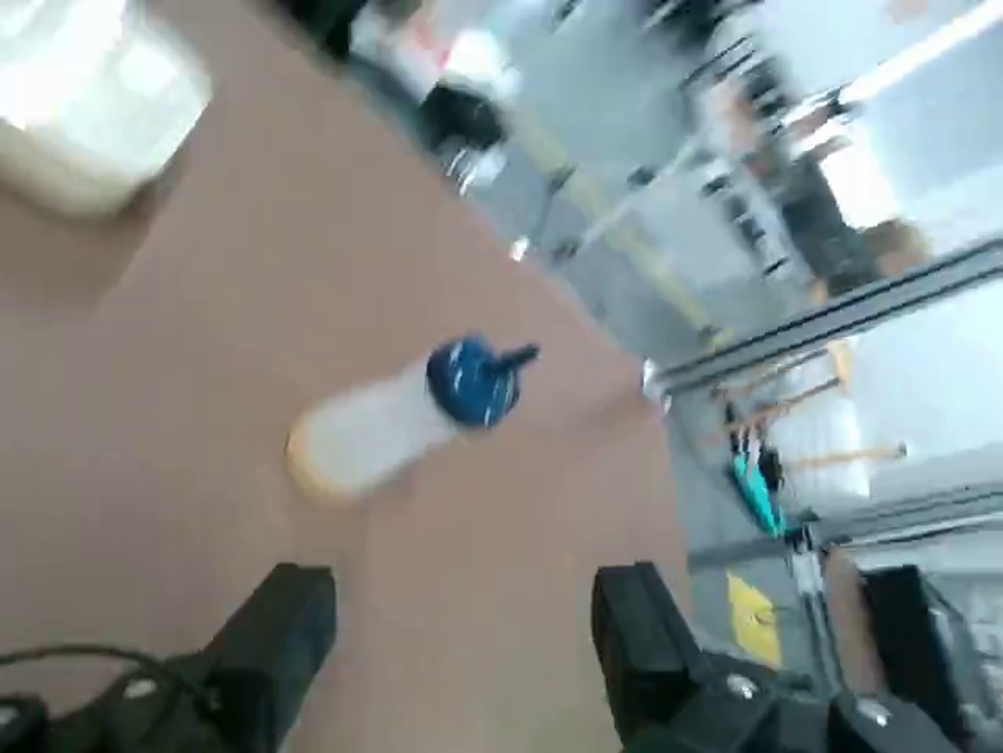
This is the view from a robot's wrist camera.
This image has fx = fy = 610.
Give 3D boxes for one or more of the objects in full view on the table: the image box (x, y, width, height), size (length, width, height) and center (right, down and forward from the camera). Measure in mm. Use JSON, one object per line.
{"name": "white bottle with blue cap", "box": [287, 336, 252, 166], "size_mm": [61, 43, 168], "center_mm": [-69, 31, 385]}

